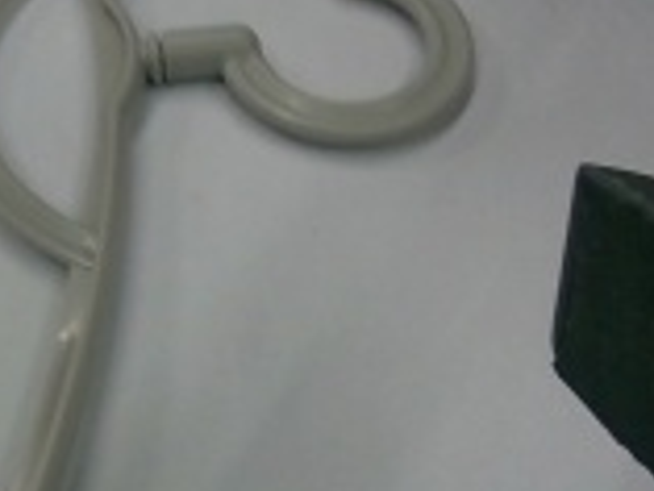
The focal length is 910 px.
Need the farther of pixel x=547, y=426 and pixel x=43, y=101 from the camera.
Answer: pixel x=43, y=101
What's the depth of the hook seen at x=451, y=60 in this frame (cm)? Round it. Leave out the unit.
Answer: 24
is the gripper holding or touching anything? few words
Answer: nothing that I can see
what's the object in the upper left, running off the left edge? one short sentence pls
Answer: It's a grey plastic clothes hanger.
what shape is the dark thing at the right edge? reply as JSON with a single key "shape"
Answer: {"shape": "angular and blocky"}
